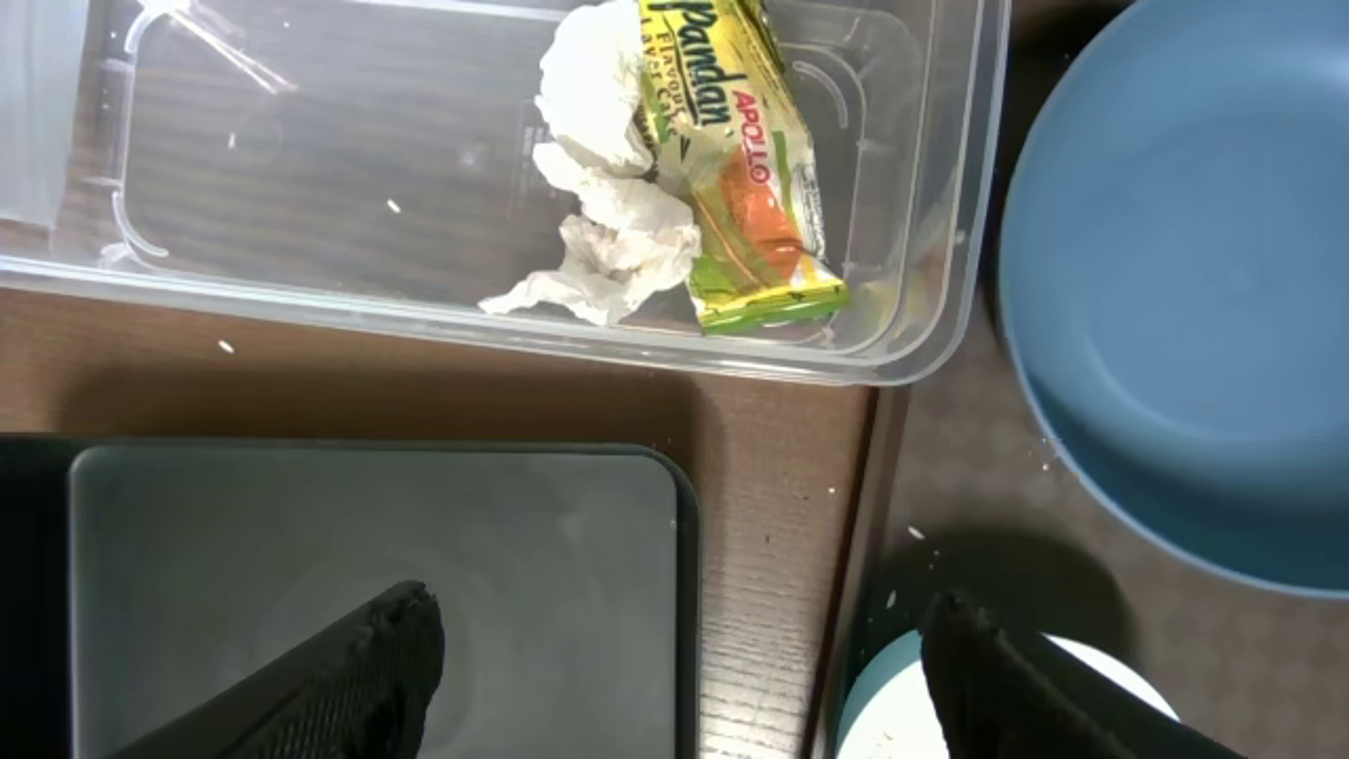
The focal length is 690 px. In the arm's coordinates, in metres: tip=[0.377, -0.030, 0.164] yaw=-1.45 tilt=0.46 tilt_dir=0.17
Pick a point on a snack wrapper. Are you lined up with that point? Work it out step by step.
Snack wrapper: at (719, 117)
Spot straight below the gripper: (686, 469)
Offset right in the picture ~ 0.010 m
Offset up in the picture ~ 0.127 m
Picture right, in the arm's axes = (cos(yaw), sin(yaw)) = (cos(-1.45), sin(-1.45)) = (0.121, -0.993)
Picture up, in the arm's axes = (-sin(yaw), cos(yaw)) = (0.993, 0.121)
Move = offset right * picture right + offset up * picture up = 0.010 * (0.121, -0.993) + 0.127 * (0.993, 0.121) = (0.127, 0.005) m
New position = tip + move = (0.377, -0.030) + (0.127, 0.005) = (0.504, -0.025) m
Length of the move = sqrt(0.127**2 + 0.005**2) = 0.127 m
Lined up (within 0.02 m)? 0.127 >= 0.02, so no
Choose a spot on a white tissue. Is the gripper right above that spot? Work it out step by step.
White tissue: at (635, 241)
Spot straight below the gripper: (686, 469)
Offset right in the picture ~ -0.017 m
Offset up in the picture ~ 0.081 m
Picture right, in the arm's axes = (cos(yaw), sin(yaw)) = (cos(-1.45), sin(-1.45)) = (0.121, -0.993)
Picture up, in the arm's axes = (-sin(yaw), cos(yaw)) = (0.993, 0.121)
Move = offset right * picture right + offset up * picture up = -0.017 * (0.121, -0.993) + 0.081 * (0.993, 0.121) = (0.078, 0.027) m
New position = tip + move = (0.377, -0.030) + (0.078, 0.027) = (0.455, -0.003) m
Length of the move = sqrt(0.078**2 + 0.027**2) = 0.083 m
Lined up (within 0.02 m)? 0.083 >= 0.02, so no
